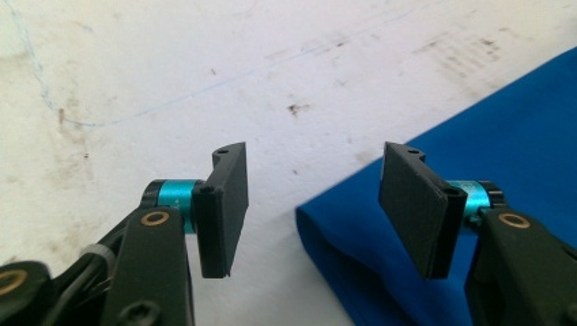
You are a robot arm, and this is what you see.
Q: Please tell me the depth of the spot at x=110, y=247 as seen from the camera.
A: Its depth is about 6.8 centimetres.
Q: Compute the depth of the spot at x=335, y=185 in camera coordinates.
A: Looks like 14.7 centimetres.
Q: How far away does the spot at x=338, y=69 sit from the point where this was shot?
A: Around 20.3 centimetres.
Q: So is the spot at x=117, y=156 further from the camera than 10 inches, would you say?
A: No.
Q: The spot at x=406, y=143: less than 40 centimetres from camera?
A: Yes.
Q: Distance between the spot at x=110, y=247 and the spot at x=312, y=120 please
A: Looks like 12.9 centimetres.
